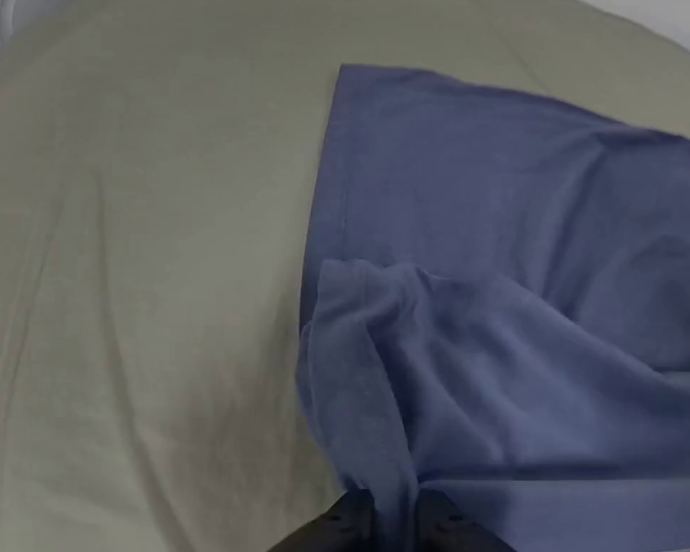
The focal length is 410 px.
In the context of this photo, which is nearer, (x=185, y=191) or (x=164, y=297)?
(x=164, y=297)

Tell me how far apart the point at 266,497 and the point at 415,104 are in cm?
28.1

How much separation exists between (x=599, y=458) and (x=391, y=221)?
0.521ft

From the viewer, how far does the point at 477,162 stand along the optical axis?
257mm

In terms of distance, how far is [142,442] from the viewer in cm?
14.9

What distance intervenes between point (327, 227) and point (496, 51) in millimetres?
326

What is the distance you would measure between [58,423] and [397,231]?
0.643 feet

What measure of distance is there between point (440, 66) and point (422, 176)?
0.569 feet

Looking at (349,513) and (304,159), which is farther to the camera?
(304,159)

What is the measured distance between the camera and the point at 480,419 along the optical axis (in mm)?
142

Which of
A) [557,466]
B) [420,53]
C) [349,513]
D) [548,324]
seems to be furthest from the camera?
[420,53]

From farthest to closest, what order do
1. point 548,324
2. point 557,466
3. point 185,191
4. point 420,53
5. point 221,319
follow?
point 420,53 > point 185,191 > point 221,319 > point 548,324 > point 557,466

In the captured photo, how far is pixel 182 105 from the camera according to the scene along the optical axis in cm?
29.6

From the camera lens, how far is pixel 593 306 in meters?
0.188

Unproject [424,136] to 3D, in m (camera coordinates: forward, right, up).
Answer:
(0.272, 0.053, 0.099)

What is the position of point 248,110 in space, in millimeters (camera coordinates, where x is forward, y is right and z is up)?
(289, -75, 125)

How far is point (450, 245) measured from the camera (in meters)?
0.211

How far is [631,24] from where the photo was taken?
0.688 metres

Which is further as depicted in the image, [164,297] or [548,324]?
[164,297]

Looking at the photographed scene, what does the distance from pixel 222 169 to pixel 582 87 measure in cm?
37.2

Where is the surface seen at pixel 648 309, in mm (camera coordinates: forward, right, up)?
(188, 174, -15)

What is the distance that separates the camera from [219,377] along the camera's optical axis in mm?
168

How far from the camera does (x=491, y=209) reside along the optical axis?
0.231 meters
